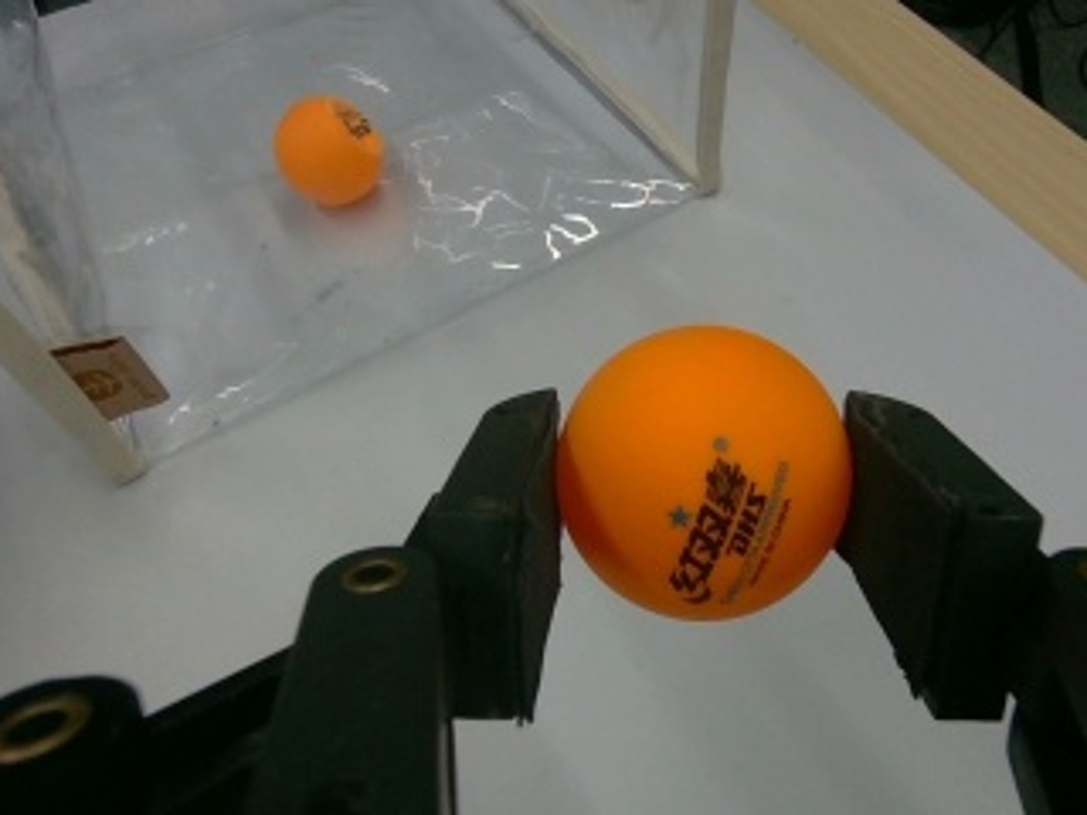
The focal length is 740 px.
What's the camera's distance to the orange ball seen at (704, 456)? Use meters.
Approximately 0.072m.
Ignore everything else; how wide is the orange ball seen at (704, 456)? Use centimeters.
Approximately 3.3cm.
